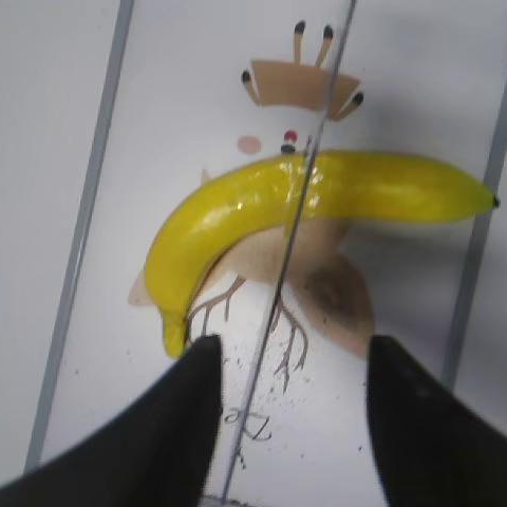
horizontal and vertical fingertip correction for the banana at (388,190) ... 47mm right / 6mm up
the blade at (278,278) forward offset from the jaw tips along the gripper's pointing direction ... 159mm
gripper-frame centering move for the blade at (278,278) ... 7mm left / 49mm down
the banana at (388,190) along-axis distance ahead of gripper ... 140mm
